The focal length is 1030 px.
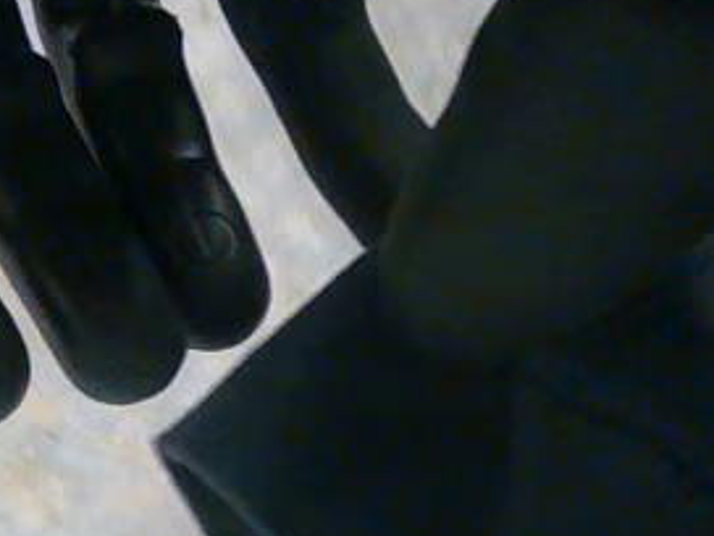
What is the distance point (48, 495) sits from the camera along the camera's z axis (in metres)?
0.570

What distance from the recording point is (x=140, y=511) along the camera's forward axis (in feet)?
1.923

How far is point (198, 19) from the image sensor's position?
1.932 ft

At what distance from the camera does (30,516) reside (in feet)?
1.861

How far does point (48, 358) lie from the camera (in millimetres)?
569

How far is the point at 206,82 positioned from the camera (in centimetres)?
59.1
